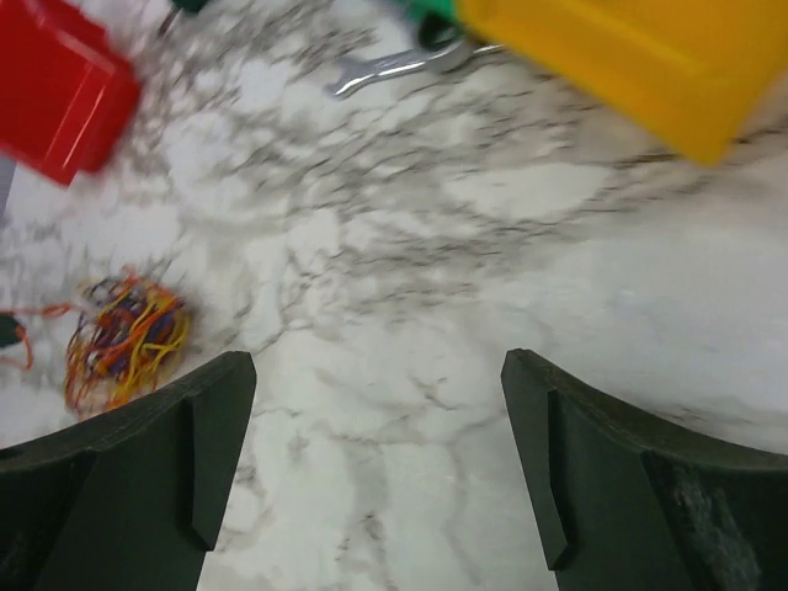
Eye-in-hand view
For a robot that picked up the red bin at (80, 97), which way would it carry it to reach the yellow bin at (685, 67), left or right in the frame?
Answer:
right
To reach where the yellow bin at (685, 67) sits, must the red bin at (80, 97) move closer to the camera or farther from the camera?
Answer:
closer
